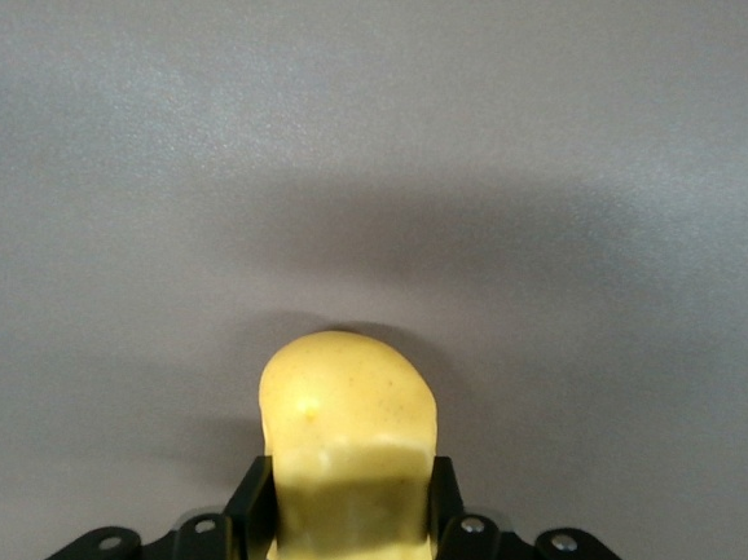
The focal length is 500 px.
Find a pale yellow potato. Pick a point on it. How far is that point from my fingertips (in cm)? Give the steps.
Where the fingertips would meet: at (352, 505), depth ≈ 16.4 cm
Pale yellow potato: at (350, 423), depth ≈ 12.9 cm
Ahead = object depth - fingertip depth = 12.9 - 16.4 = -3.5 cm
Right of the fingertips ≈ 0.2 cm
Down from the fingertips ≈ -3.5 cm
Straight-line distance = √(ahead² + right² + down²) = √((-3.5)² + 0.2² + (-3.5)²) = 5.0 cm
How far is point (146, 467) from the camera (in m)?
0.171
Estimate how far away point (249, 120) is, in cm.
14.2
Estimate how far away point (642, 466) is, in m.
0.174
